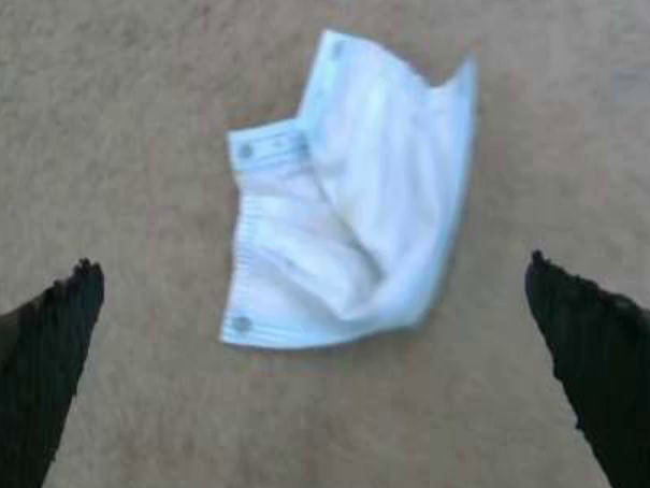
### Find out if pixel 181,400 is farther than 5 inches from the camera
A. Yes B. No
A

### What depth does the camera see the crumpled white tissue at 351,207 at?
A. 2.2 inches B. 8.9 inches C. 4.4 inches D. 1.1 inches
B

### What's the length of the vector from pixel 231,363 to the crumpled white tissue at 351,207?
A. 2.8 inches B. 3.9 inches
A

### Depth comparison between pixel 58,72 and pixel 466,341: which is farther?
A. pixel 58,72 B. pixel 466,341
A

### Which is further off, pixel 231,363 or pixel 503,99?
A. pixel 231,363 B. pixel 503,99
B

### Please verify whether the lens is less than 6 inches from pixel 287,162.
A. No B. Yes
A

